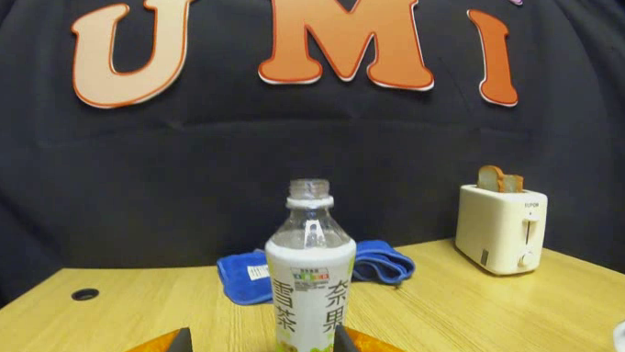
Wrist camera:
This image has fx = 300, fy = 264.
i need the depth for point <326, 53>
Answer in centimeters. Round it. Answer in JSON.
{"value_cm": 56}

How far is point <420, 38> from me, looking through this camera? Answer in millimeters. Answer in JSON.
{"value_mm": 605}

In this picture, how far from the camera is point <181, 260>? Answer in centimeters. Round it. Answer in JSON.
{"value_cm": 54}

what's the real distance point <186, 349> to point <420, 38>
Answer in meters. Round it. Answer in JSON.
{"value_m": 0.76}

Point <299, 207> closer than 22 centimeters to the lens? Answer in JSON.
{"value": true}

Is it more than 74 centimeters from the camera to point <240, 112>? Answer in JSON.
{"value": false}

